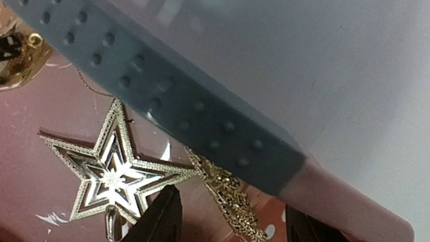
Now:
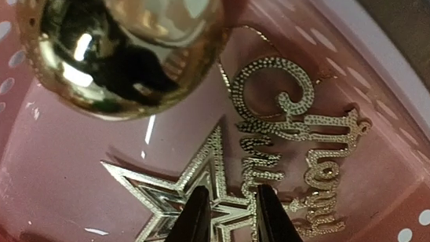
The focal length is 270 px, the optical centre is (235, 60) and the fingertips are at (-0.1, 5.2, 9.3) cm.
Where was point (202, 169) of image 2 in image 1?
[111, 134]
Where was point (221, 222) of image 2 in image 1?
[135, 187]
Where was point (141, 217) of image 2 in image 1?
[73, 185]
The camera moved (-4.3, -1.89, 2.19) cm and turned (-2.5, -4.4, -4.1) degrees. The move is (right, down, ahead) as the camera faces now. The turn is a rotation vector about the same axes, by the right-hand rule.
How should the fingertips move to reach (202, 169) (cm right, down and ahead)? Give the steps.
Match in image 1: (111, 134)
Lens distortion: too large to triangulate
Estimated depth ~ 11.0 cm
Right of the camera ~ -1.4 cm
Down from the camera ~ 4.7 cm
Offset = (right, down, depth) - fingertips = (-1.4, 4.7, 11.0) - (-0.1, 5.2, 9.3) = (-1.3, -0.5, 1.7) cm
Between the fingers? no
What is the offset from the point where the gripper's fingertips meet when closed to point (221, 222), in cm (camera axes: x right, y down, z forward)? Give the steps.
Match in image 1: (135, 187)
Lens distortion: too large to triangulate
Estimated depth ~ 11.7 cm
Right of the camera ~ -0.7 cm
Down from the camera ~ 8.0 cm
Offset = (right, down, depth) - fingertips = (-0.7, 8.0, 11.7) - (-0.1, 5.2, 9.3) = (-0.6, 2.8, 2.4) cm
Between the fingers? no
